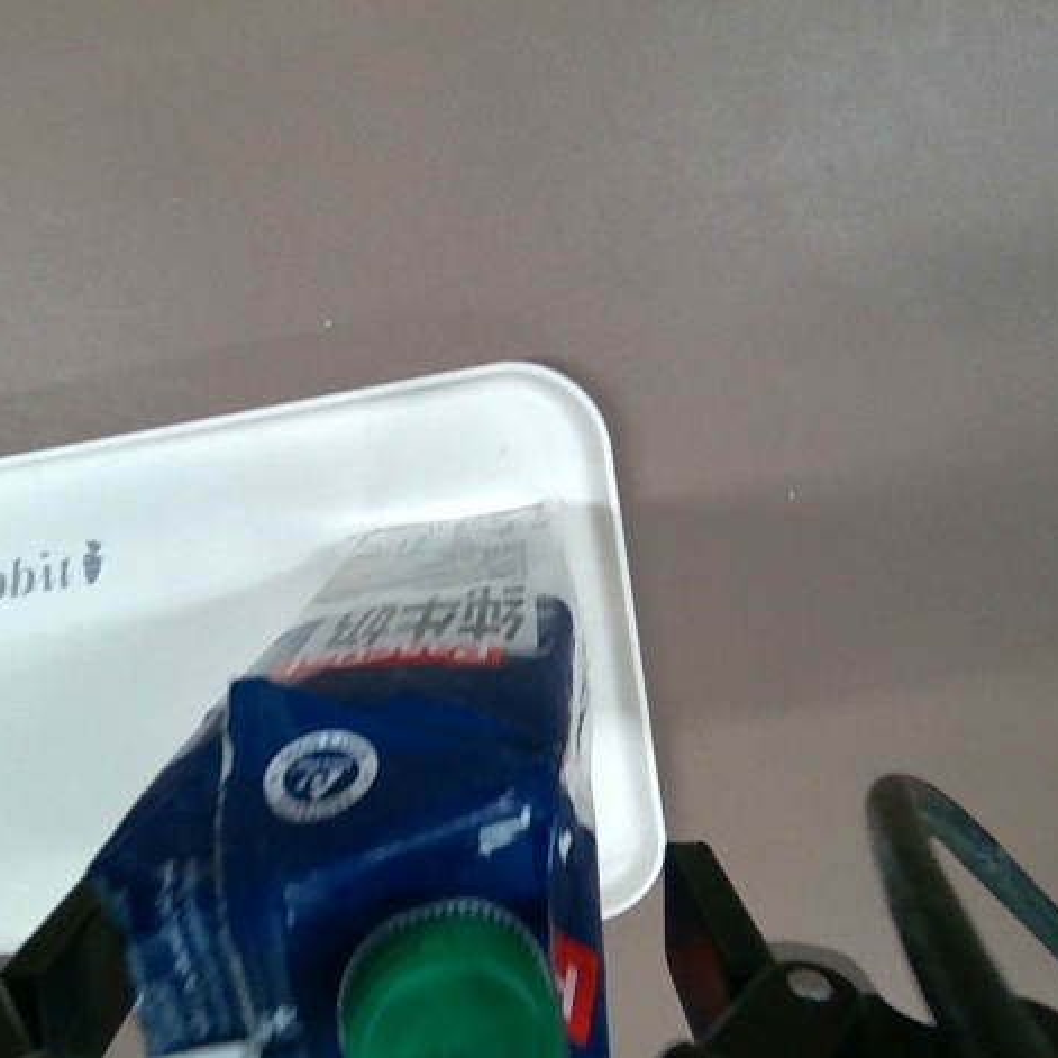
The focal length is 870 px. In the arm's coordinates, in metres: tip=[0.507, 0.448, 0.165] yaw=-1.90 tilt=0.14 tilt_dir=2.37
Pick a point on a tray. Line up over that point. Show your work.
Tray: pixel (194, 632)
Going straight down, the gripper lands at: (408, 859)
Error right in the image ~ -0.099 m
Error up in the image ~ -0.013 m (measured in the arm's xy plane; from this camera angle, the point appears above the landing spot)
Image right, in the arm's axes = (cos(yaw), sin(yaw)) = (cos(-1.90), sin(-1.90)) = (-0.323, -0.946)
Image up, in the arm's axes = (-sin(yaw), cos(yaw)) = (0.946, -0.323)
Move = error right * image right + error up * image up = -0.099 * (-0.323, -0.946) + (-0.013) * (0.946, -0.323) = (0.020, 0.098) m
New position = tip + move = (0.507, 0.448) + (0.020, 0.098) = (0.527, 0.546) m
Length of the move = sqrt(0.020**2 + 0.098**2) = 0.100 m
Lined up before moving (within 0.02 m)? 0.100 >= 0.02, so no
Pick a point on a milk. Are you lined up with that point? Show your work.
Milk: pixel (418, 767)
Going straight down, the gripper lands at: (408, 859)
Error right in the image ~ 0.005 m
Error up in the image ~ 0.035 m
Image right, in the arm's axes = (cos(yaw), sin(yaw)) = (cos(-1.90), sin(-1.90)) = (-0.323, -0.946)
Image up, in the arm's axes = (-sin(yaw), cos(yaw)) = (0.946, -0.323)
Move = error right * image right + error up * image up = 0.005 * (-0.323, -0.946) + 0.035 * (0.946, -0.323) = (0.031, -0.016) m
New position = tip + move = (0.507, 0.448) + (0.031, -0.016) = (0.538, 0.432) m
Length of the move = sqrt(0.031**2 + (-0.016)**2) = 0.035 m
Lined up (within 0.02 m)? 0.035 >= 0.02, so no
